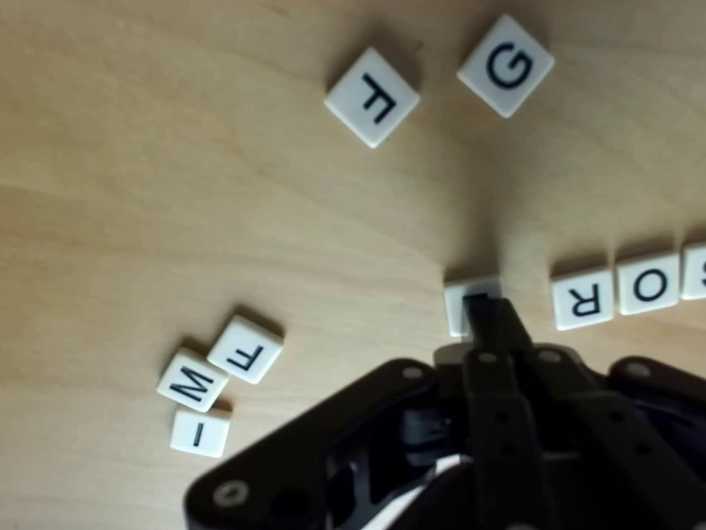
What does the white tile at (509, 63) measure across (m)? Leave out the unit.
0.019
